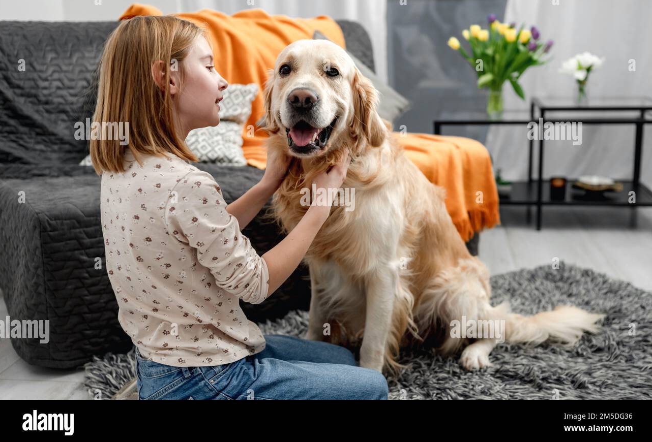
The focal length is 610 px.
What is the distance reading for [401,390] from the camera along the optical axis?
5.85 feet

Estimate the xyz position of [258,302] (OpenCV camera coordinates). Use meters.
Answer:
(-0.14, 0.17, 1.26)

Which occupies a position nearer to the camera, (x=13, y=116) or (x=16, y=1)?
(x=13, y=116)

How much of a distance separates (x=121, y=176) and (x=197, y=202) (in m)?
0.17

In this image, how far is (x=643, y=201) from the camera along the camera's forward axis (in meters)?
3.33

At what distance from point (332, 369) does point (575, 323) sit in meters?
1.07

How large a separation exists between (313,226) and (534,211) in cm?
282

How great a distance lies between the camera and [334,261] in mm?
1703

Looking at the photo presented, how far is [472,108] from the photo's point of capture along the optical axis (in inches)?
168

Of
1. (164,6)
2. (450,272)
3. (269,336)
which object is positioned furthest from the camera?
(164,6)

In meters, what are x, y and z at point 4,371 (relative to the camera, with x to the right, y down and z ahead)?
(-1.01, 0.47, 1.92)

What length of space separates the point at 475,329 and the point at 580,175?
255 centimetres

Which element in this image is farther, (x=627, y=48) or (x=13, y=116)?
(x=627, y=48)

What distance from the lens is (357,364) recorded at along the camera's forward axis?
73.6 inches

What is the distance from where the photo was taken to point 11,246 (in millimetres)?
2010

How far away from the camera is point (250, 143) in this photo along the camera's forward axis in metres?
2.68

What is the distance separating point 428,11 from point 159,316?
3.55 meters

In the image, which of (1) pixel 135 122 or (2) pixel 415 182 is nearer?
(1) pixel 135 122

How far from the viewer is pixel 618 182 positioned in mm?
3744

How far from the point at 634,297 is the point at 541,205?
1.11 meters

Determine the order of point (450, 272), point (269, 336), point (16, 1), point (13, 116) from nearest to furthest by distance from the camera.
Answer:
point (269, 336)
point (450, 272)
point (13, 116)
point (16, 1)

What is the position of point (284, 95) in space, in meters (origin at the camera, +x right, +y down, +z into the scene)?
(-0.10, -0.29, 1.43)

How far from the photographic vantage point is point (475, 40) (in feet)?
11.5
